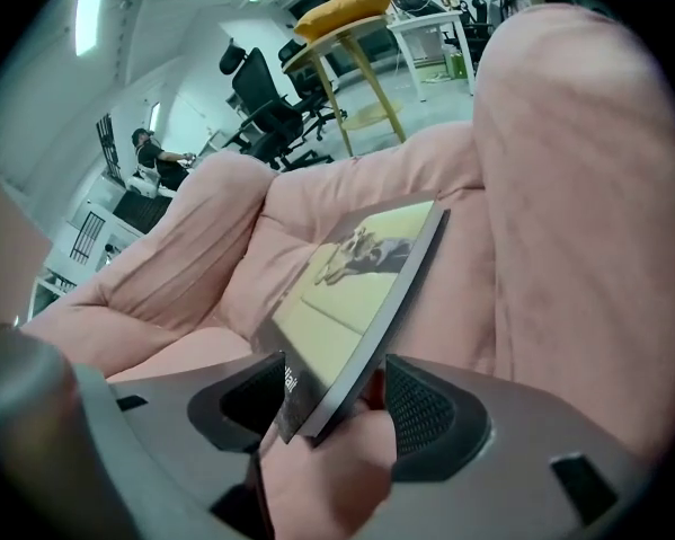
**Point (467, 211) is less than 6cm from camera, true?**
No.

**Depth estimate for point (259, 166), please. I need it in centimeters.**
33.1cm.

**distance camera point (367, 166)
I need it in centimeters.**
26.0cm.

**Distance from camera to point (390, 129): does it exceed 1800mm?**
No.

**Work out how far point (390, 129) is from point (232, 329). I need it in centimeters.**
155.8cm.

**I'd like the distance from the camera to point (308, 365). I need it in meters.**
0.114m.

